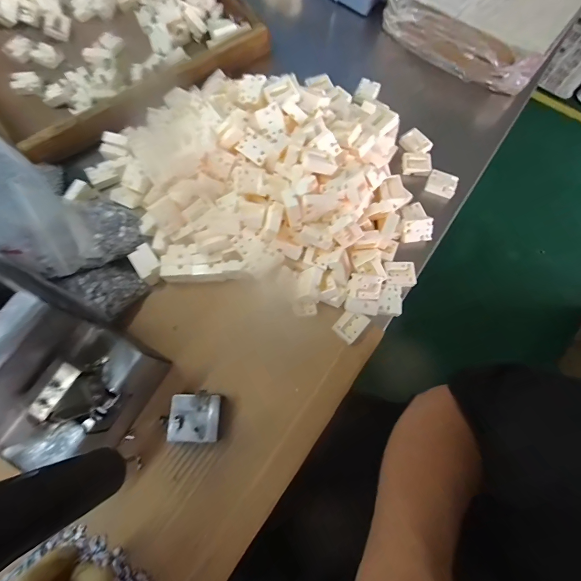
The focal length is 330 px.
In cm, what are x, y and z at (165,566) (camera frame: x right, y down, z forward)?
(-11.8, 26.1, 31.0)

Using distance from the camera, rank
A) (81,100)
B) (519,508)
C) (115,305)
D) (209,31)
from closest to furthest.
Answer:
1. (519,508)
2. (115,305)
3. (81,100)
4. (209,31)

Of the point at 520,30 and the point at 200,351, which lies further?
the point at 520,30

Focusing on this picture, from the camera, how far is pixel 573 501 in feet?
0.900

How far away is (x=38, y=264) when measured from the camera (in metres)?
0.336

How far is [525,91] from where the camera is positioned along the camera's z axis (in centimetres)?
48.3

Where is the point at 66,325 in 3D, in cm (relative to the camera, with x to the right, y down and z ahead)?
(-18.6, 2.9, 27.1)

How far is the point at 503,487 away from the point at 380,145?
15.20 inches

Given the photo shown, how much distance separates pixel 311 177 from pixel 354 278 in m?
0.121

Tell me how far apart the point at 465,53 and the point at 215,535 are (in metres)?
0.693

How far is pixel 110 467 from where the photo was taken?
22.6 cm

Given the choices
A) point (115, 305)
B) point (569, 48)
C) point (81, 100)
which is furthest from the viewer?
point (569, 48)

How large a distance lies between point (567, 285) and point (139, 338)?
143.7 centimetres

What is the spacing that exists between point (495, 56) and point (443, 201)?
0.748 ft

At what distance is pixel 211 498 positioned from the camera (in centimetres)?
33.1

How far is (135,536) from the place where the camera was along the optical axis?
319 mm

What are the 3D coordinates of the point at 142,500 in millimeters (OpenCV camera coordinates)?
(-148, 211, 329)

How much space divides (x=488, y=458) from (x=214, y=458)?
0.272m

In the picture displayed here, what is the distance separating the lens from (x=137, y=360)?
0.294m

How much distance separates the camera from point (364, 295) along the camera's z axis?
1.222 feet

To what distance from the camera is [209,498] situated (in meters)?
0.331

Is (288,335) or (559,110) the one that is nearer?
(288,335)

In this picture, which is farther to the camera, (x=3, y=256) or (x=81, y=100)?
(x=81, y=100)
